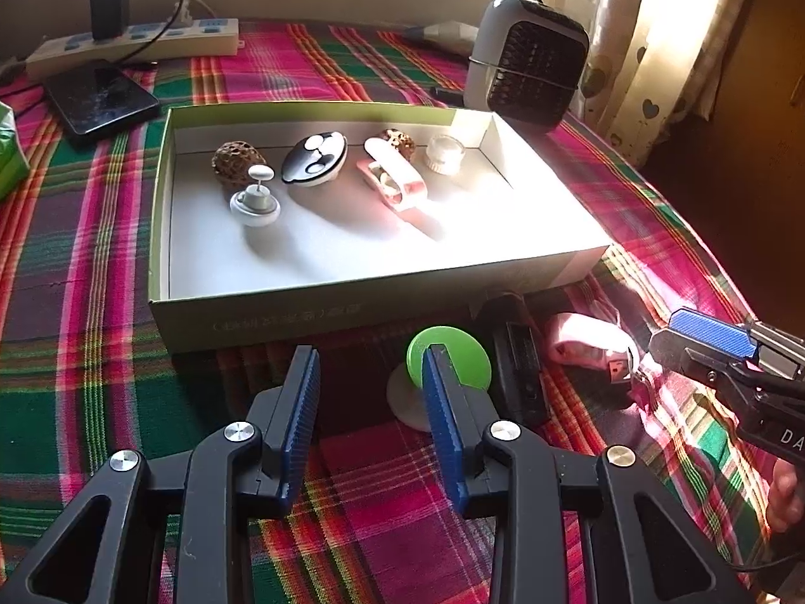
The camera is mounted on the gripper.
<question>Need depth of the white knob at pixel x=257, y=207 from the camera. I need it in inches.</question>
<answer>Maybe 7.4 inches.</answer>
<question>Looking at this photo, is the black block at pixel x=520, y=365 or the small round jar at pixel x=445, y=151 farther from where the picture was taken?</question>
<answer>The small round jar is farther.</answer>
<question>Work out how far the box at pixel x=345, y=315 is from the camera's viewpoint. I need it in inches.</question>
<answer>Depth: 6.2 inches.</answer>
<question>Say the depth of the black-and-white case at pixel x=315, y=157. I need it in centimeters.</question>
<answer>I'd estimate 22.3 centimeters.</answer>
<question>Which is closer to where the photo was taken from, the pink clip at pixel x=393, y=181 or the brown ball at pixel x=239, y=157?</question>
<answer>The brown ball.</answer>
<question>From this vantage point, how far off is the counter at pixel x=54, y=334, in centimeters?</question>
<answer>It's roughly 13.1 centimeters from the lens.</answer>
